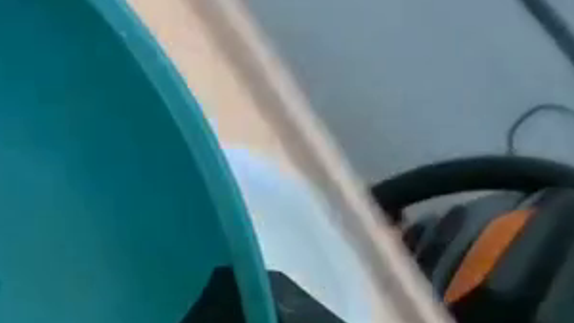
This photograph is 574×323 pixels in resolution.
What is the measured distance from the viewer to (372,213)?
0.417 metres

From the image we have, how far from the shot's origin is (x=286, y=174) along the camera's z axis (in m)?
0.373

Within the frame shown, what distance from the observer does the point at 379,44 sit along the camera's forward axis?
1.628 m

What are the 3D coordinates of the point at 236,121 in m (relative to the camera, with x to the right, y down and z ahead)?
(-0.032, -0.024, 0.374)

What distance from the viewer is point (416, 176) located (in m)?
1.121

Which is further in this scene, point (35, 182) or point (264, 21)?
point (264, 21)

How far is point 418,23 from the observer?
1697 millimetres

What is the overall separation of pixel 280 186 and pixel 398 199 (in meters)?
0.786

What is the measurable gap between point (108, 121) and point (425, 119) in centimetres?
152.2

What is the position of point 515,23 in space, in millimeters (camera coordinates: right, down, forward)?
(606, -369, 1803)

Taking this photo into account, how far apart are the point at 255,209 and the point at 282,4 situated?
4.239ft

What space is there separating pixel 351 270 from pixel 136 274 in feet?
0.873

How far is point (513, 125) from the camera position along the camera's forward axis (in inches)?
65.59

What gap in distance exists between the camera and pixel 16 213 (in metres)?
0.117

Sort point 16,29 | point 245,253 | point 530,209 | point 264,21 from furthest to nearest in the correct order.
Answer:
point 264,21, point 530,209, point 16,29, point 245,253

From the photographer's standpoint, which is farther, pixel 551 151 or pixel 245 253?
pixel 551 151

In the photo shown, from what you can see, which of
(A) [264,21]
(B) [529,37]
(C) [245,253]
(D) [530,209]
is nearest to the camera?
(C) [245,253]

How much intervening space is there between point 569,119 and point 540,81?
12.3 cm

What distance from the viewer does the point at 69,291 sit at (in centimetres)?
11.7

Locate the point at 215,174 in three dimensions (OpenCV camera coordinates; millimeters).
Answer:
(-10, 2, 81)

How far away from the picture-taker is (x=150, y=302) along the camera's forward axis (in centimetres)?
11.2

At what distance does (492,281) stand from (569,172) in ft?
0.874

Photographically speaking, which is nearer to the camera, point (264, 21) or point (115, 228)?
point (115, 228)
